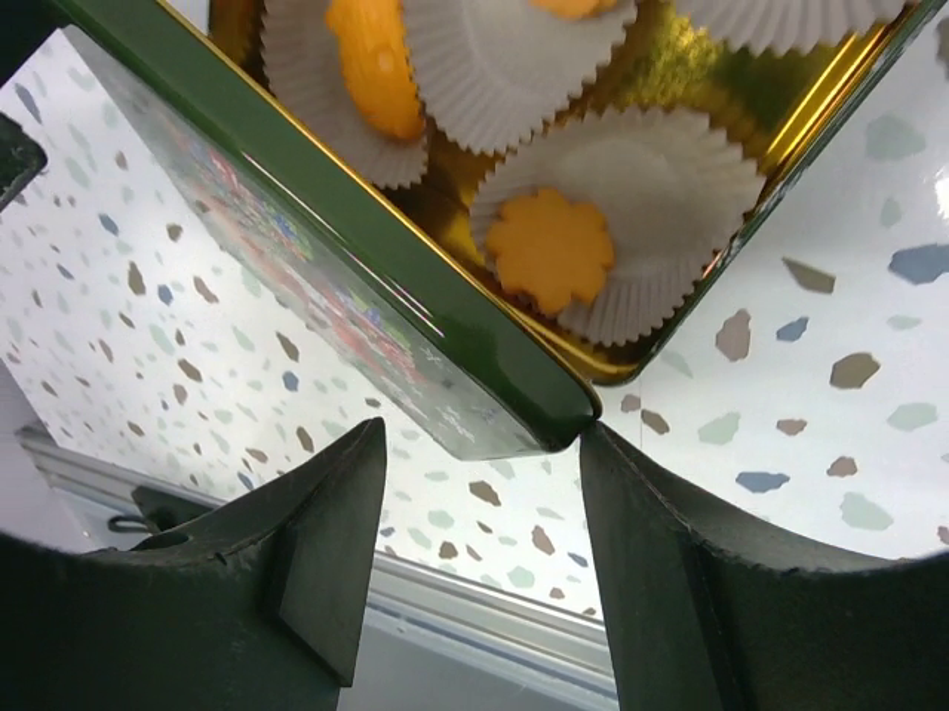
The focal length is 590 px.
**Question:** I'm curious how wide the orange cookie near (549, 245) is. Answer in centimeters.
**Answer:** That'd be about 4.0 centimeters.

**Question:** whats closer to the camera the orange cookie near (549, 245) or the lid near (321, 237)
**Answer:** The lid, by the look of it.

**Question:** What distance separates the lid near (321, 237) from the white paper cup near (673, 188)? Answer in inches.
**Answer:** About 4.2 inches, straight-line.

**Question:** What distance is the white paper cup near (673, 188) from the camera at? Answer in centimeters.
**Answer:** It's 17.4 centimeters away.

